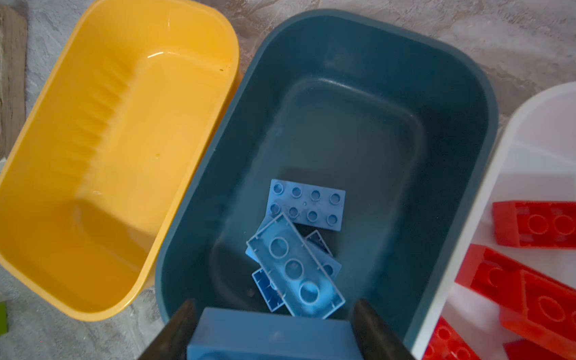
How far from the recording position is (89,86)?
8.44 inches

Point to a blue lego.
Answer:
[274, 346]

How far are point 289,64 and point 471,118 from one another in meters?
0.139

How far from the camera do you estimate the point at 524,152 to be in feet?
0.644

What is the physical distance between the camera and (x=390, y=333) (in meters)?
0.075

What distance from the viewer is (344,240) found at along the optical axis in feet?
0.667

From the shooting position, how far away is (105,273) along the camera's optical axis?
0.660 ft

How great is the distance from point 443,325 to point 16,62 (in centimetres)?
52.4

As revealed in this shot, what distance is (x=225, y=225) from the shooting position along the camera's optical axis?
0.701 ft

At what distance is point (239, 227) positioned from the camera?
0.215m

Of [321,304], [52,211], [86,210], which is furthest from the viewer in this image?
[86,210]

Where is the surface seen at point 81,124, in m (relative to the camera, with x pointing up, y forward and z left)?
(0.052, 0.219, 0.210)

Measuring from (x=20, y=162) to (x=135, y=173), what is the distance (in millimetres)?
87

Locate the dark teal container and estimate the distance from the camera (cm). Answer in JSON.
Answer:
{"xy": [459, 88], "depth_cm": 16.2}

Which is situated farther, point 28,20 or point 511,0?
point 28,20

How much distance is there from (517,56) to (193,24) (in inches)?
11.35

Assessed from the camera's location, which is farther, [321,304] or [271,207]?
[271,207]

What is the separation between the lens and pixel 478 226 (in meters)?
0.195

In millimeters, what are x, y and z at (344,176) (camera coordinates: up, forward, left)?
(3, 212, -50)
